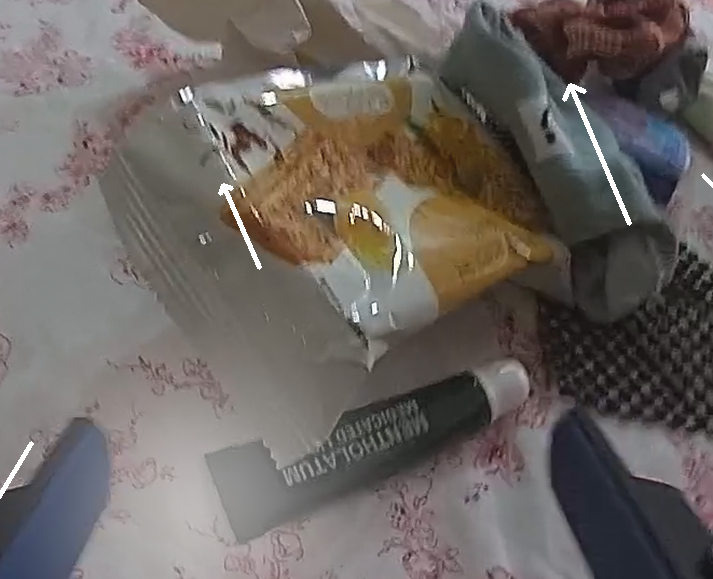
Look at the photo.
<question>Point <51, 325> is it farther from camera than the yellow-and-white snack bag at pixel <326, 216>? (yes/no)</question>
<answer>yes</answer>
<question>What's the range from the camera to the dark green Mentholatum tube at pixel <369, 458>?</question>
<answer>approximately 15.3 centimeters</answer>
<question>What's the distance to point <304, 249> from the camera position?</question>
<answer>approximately 13.9 centimeters</answer>
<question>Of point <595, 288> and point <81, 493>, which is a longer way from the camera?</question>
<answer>point <595, 288></answer>
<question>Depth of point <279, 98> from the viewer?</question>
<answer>approximately 16.5 centimeters</answer>
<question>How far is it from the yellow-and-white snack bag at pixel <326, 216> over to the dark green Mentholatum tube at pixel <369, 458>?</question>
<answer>approximately 5.7 centimeters</answer>
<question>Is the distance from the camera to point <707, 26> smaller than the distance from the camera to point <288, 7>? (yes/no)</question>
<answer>no</answer>
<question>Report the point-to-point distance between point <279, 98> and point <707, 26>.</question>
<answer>approximately 38.5 centimeters</answer>
